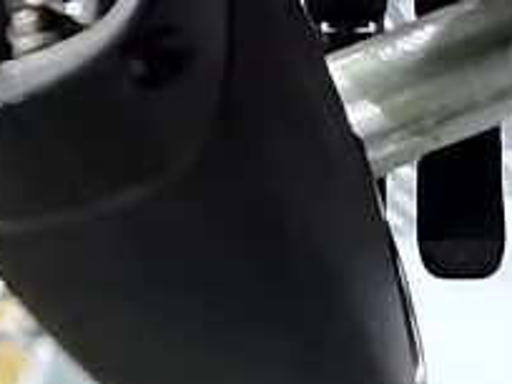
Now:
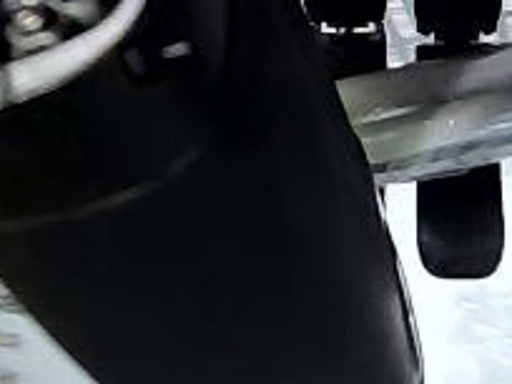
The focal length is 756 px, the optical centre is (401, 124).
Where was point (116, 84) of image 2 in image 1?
on the gripper
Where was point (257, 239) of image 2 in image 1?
on the gripper
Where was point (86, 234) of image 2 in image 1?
on the gripper
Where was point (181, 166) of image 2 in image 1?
on the gripper
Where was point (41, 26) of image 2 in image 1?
on the gripper
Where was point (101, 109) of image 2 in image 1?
on the gripper
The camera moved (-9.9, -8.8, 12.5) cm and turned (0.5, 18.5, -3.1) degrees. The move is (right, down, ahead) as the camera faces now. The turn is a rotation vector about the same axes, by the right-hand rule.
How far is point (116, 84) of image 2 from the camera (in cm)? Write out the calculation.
Match in image 1: it moves with the camera, so can't triangulate
Depth ≈ 5.4 cm
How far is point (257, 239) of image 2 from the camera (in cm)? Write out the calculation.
Match in image 1: it moves with the camera, so can't triangulate
Depth ≈ 6.8 cm
